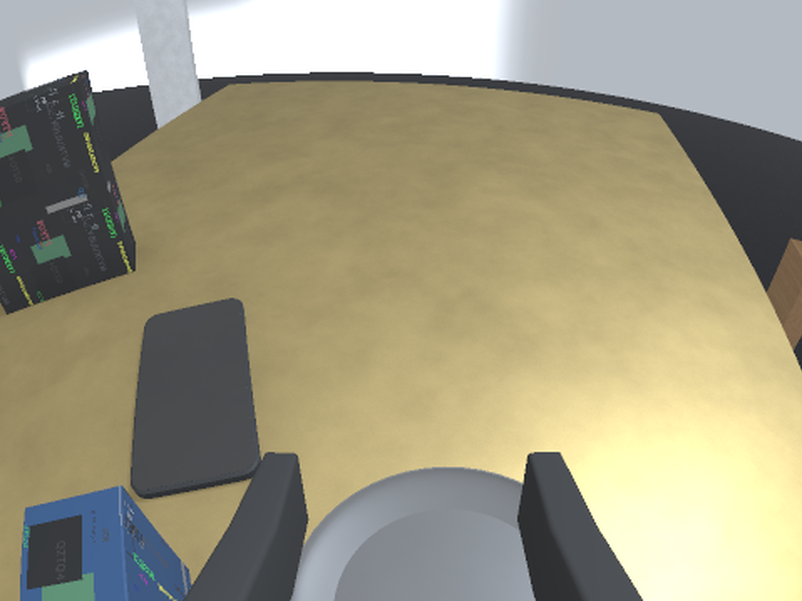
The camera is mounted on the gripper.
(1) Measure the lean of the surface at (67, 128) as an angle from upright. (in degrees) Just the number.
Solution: 0
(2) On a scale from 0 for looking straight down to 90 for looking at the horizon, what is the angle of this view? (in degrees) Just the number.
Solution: 52
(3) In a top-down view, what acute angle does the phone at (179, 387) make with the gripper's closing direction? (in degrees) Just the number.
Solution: 73
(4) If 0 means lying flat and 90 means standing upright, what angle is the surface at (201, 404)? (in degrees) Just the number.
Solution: 0
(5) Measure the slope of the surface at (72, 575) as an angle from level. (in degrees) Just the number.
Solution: 0
